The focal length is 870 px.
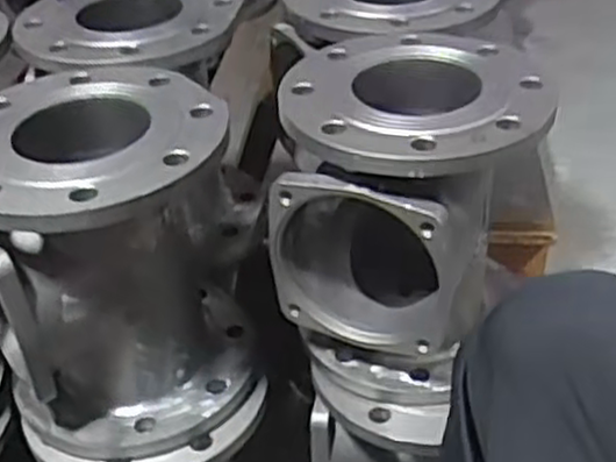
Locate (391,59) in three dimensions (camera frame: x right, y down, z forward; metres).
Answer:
(0.070, -0.144, 0.731)

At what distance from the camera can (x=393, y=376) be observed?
2.458ft

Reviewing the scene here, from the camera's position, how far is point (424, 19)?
31.78 inches

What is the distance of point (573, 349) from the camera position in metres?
0.475

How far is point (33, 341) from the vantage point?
0.655 meters

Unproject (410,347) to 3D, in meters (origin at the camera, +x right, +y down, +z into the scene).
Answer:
(0.084, 0.095, 0.707)

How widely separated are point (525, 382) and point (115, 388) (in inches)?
15.79

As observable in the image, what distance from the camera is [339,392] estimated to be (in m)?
0.755

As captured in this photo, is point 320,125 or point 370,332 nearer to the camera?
point 320,125

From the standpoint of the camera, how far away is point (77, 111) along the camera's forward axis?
699 mm

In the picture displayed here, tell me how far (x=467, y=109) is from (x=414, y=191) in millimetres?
79

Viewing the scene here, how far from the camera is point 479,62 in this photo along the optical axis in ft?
2.380

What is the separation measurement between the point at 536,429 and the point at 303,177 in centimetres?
27.6

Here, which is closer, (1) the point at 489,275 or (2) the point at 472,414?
(2) the point at 472,414

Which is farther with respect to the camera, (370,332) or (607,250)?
(607,250)

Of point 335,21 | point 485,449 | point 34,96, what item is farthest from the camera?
point 335,21

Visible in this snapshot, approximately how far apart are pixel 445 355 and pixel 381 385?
63mm

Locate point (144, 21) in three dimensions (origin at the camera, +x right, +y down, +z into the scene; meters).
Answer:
(-0.153, -0.197, 0.822)

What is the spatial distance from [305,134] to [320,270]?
177mm

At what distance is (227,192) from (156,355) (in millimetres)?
337

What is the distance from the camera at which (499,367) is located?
481 mm

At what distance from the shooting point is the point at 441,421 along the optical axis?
72.6 centimetres

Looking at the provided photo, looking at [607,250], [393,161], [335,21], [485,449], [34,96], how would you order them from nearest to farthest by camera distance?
[485,449]
[393,161]
[34,96]
[335,21]
[607,250]
